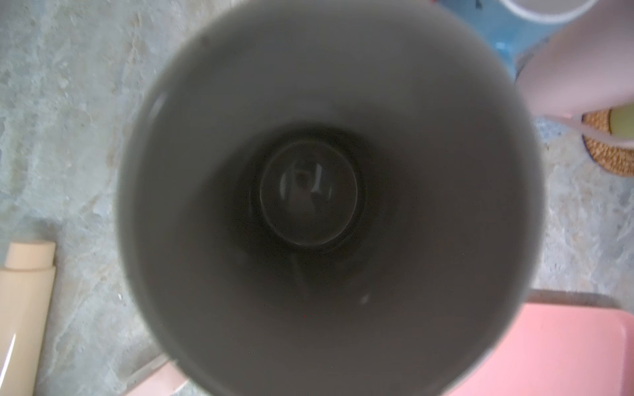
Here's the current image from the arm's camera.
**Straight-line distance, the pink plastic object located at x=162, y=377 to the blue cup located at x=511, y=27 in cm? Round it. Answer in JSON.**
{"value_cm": 33}

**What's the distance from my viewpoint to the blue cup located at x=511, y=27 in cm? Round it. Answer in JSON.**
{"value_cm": 13}

